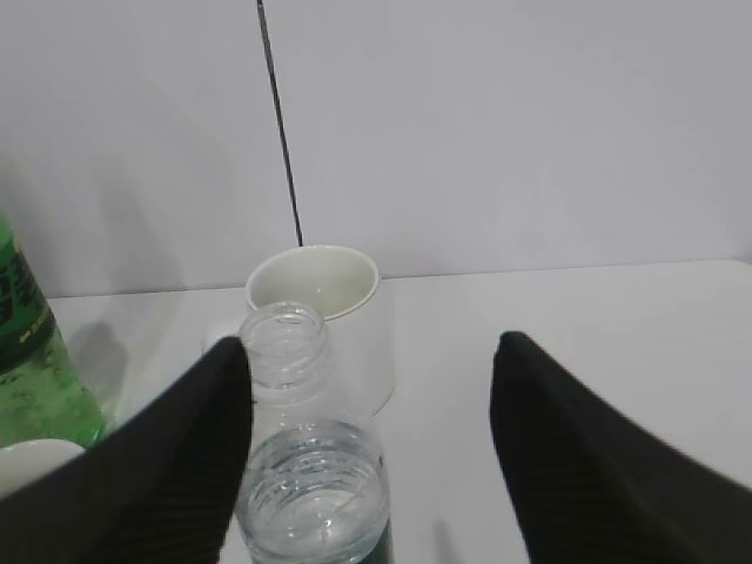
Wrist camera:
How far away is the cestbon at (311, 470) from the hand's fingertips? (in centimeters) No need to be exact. 8 cm
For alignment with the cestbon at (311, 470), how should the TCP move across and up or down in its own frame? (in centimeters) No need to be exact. left by 2 cm, down by 7 cm
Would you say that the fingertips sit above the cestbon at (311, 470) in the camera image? yes
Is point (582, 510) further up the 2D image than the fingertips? no
